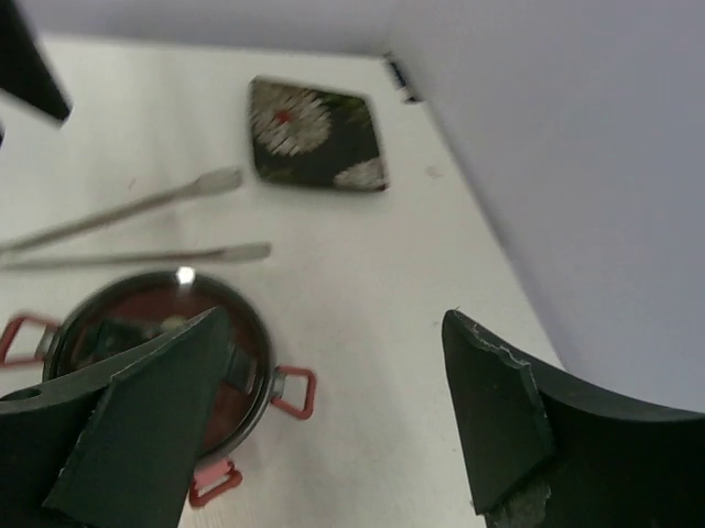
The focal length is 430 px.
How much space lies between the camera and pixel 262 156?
0.58 m

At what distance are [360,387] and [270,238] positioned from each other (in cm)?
21.2

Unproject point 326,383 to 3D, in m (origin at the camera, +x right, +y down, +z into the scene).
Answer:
(-0.029, 0.124, 0.474)

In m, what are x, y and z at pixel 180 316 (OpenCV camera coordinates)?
(-0.127, 0.034, 0.317)

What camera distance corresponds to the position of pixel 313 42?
2.558 feet

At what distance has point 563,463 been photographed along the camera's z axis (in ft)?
0.22

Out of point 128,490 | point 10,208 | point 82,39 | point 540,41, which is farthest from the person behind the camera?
point 82,39

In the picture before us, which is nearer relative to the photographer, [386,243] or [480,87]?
[386,243]

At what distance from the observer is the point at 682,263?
0.45m

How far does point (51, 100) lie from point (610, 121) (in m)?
0.53

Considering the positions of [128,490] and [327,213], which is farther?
[327,213]

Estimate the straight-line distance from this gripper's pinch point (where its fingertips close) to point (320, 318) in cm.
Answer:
36.3

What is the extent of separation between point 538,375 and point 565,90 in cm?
55.5

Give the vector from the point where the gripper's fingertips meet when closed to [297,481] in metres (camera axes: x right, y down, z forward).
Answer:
(-0.047, 0.189, 0.269)

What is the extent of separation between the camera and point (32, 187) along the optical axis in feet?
1.54

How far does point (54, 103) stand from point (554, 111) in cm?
53.8

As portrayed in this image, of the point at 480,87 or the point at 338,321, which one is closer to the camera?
the point at 338,321

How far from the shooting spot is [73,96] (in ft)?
1.78

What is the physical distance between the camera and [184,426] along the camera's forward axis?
0.363 feet

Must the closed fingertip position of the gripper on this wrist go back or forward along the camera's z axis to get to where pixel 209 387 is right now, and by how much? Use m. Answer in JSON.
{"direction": "back", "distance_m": 0.019}

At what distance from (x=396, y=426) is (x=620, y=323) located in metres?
0.30

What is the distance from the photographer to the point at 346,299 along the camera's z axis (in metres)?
0.53

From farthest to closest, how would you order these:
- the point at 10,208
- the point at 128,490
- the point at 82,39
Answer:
the point at 82,39, the point at 10,208, the point at 128,490

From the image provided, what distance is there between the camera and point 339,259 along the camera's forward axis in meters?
0.56

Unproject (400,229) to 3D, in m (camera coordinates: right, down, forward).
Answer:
(0.068, -0.059, 0.617)

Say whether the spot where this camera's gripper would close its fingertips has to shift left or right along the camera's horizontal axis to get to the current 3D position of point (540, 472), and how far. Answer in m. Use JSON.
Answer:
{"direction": "right", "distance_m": 0.039}

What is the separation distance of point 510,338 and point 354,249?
0.24 m
